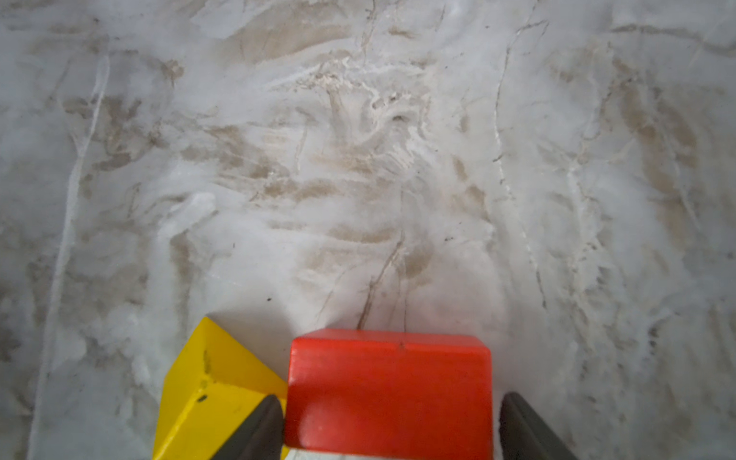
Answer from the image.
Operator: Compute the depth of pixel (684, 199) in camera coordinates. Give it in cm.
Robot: 11.0 cm
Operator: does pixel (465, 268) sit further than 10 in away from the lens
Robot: no
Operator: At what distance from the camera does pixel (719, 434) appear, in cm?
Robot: 9.6 cm
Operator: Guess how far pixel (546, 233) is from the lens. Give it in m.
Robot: 0.118 m
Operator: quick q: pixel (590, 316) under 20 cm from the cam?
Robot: yes
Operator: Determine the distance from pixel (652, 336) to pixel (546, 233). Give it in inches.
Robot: 1.9 in
